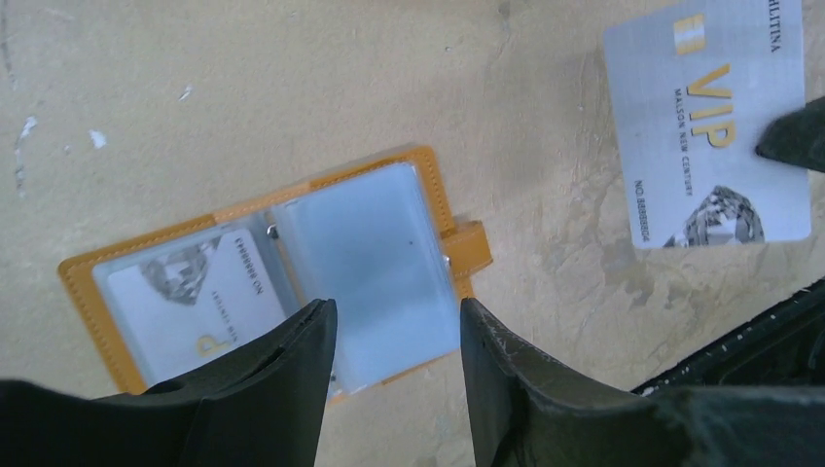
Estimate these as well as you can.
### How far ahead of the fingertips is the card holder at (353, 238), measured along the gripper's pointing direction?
4.2 cm

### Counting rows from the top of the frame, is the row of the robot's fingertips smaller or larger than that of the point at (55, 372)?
smaller

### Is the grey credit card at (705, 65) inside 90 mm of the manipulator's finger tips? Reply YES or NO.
NO

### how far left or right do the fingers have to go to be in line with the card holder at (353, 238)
left 2.1 cm

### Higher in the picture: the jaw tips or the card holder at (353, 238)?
the card holder at (353, 238)

